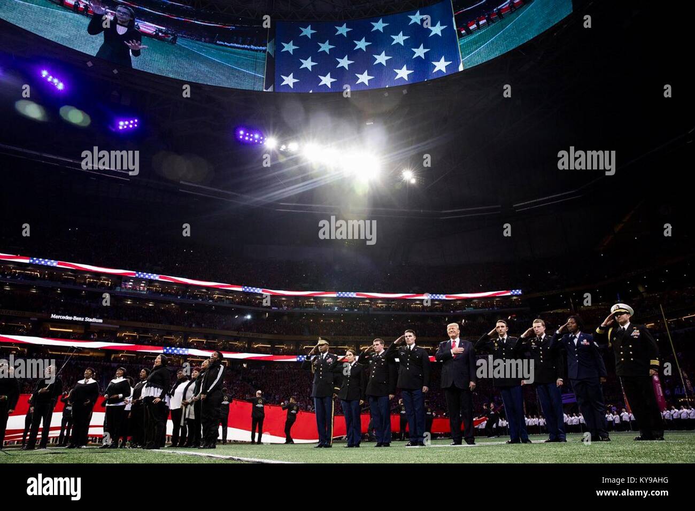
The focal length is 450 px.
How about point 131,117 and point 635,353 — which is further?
point 131,117

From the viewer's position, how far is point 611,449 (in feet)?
15.3

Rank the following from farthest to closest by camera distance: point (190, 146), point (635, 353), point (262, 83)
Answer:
point (190, 146) → point (262, 83) → point (635, 353)

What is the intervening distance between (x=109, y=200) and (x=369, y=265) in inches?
820

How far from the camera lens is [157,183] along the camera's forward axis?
29.0m

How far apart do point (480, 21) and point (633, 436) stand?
18926 millimetres

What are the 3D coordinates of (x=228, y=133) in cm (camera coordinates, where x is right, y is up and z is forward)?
(-739, 755, 2770)

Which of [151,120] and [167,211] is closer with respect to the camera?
[151,120]

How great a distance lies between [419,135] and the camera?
86.4 ft

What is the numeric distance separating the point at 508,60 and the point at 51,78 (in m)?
22.3

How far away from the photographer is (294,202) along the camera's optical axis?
110 ft

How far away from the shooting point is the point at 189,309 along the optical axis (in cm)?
3456

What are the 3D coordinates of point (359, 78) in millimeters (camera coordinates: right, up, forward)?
(596, 8786, 22219)

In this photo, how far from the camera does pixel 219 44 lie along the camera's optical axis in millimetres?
22984

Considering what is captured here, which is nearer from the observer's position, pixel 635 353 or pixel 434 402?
pixel 635 353

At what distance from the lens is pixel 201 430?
10.6 meters

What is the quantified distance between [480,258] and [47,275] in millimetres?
31691

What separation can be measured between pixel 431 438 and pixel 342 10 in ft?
69.9

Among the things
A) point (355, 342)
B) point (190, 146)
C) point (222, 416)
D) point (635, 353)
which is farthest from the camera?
point (355, 342)

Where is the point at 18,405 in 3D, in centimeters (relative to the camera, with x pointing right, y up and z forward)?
(-966, -442, 1316)

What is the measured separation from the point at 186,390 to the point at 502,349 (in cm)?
696

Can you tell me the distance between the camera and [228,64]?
903 inches

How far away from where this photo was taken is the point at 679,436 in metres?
7.35
